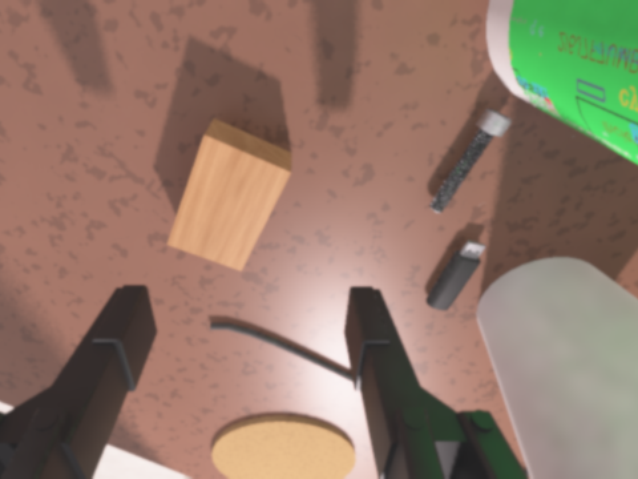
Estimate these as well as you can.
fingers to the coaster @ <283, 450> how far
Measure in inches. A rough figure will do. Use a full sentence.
Measured at the fingertips, my distance to the coaster @ <283, 450> is 7 in.
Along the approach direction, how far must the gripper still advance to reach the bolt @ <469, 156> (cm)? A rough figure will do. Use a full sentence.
The forward offset of the bolt @ <469, 156> from the gripper's fingertips along the gripper's axis is 3 cm.
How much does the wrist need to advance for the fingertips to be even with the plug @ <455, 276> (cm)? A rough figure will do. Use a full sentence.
The forward distance from the fingertips along the gripper's pointing direction to the plug @ <455, 276> is 3 cm.
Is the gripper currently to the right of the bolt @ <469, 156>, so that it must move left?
No
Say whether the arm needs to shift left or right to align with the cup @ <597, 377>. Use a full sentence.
To bring the tool in line with the cup @ <597, 377>, nudge it right.
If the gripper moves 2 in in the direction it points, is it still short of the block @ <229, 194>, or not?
No
